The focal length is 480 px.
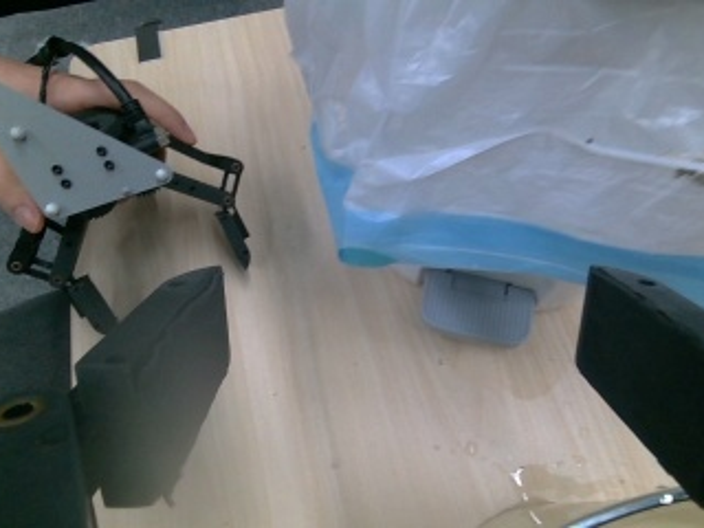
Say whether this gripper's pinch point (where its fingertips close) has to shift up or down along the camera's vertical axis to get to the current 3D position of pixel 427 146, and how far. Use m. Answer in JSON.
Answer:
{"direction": "up", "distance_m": 0.042}

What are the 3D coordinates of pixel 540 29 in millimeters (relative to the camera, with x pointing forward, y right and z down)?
(119, 47, -59)

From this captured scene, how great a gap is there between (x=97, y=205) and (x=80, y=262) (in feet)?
0.434

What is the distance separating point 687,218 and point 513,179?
4.8cm

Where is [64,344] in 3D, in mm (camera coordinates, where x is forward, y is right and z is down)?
(389, -232, 65)

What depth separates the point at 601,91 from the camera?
0.124 metres

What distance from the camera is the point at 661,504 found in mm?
154

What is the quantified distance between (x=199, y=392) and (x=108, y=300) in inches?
11.22

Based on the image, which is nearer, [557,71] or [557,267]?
[557,71]

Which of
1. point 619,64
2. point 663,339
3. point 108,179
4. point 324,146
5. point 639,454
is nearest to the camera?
point 663,339

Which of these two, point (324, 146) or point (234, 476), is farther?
point (234, 476)

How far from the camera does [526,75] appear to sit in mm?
128

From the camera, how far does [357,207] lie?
0.167 meters

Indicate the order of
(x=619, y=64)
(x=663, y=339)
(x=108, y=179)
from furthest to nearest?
(x=108, y=179), (x=619, y=64), (x=663, y=339)

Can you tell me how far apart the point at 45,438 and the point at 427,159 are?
12.1 cm

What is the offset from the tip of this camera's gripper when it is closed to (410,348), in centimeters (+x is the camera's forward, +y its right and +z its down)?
(19.9, 2.7, 4.9)

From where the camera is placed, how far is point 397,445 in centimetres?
28.5

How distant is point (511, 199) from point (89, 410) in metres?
0.129

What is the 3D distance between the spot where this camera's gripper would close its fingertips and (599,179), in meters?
0.071

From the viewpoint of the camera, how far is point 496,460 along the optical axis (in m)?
0.280

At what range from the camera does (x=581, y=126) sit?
131mm

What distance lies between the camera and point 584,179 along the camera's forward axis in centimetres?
13.8

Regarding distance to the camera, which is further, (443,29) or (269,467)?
(269,467)

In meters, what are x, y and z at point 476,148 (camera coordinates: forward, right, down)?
(0.142, 0.037, -0.034)

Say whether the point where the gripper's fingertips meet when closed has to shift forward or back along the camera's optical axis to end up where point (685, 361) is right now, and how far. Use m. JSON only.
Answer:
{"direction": "back", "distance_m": 0.042}

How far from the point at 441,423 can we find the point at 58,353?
305 millimetres

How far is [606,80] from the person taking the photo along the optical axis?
0.400 feet
